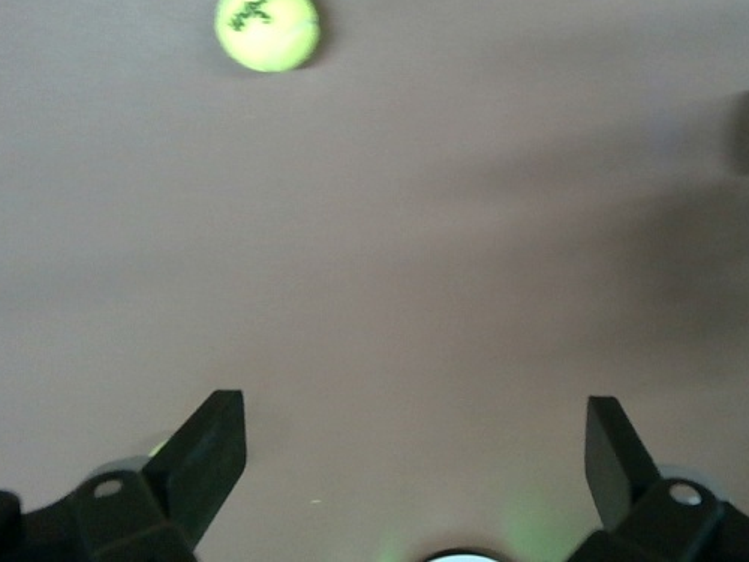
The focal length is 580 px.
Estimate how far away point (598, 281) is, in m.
0.546
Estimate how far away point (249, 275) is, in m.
0.521
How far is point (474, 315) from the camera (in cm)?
54.9
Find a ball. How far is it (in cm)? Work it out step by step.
Pixel: (265, 18)
Edge pixels: (216, 23), (318, 23)
Apparent span = 318 - 216 = 102 px
Real span ≈ 7.0 cm
Distance from the camera = focal length · real span / apparent span = 580 · 7.0 / 102 = 39.8 cm
